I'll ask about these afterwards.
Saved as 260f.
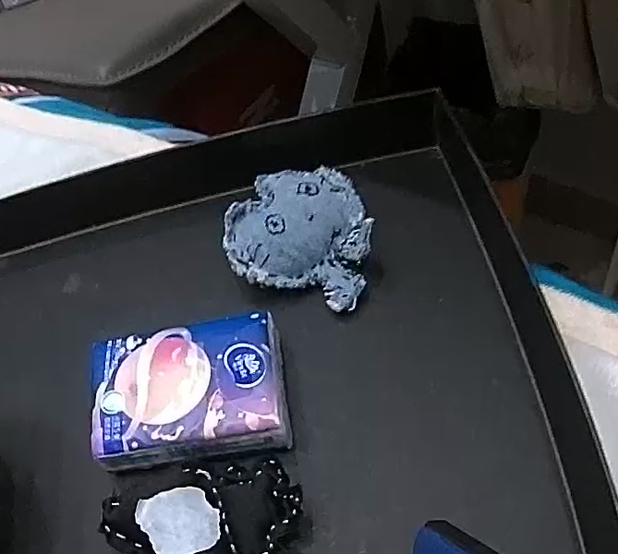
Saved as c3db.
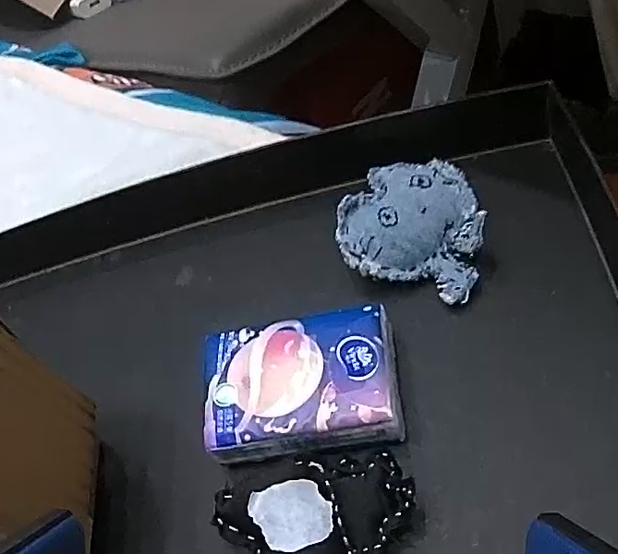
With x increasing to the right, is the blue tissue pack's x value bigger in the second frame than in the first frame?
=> Yes
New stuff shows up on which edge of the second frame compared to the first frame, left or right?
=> Left
